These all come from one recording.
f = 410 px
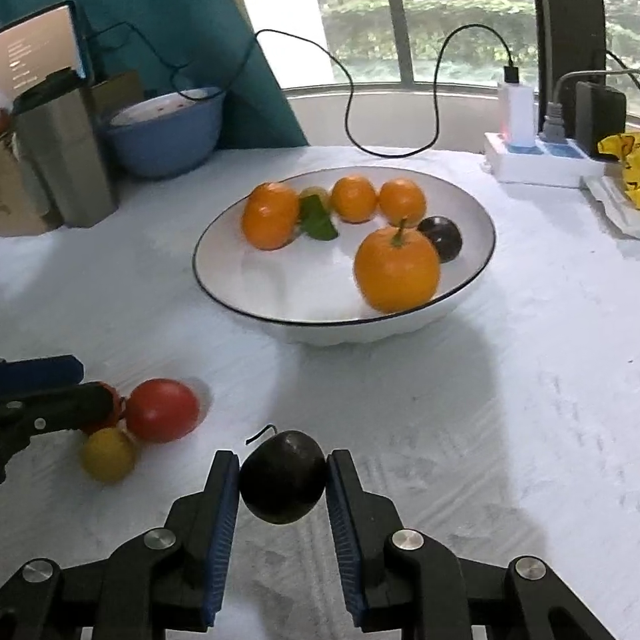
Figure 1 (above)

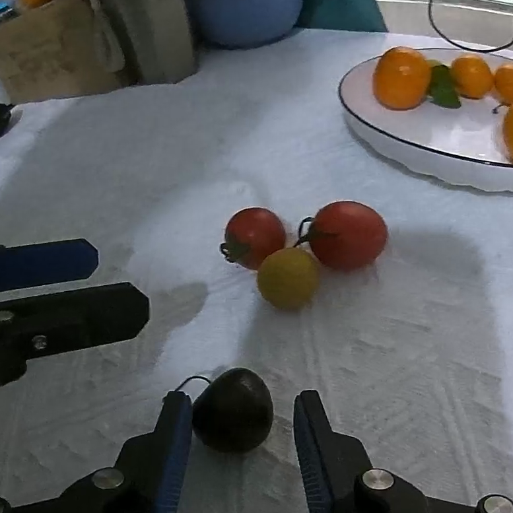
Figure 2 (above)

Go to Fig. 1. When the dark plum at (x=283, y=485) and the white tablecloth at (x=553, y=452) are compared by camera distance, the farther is the white tablecloth.
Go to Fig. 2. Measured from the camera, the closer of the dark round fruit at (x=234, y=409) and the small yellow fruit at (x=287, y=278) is the dark round fruit.
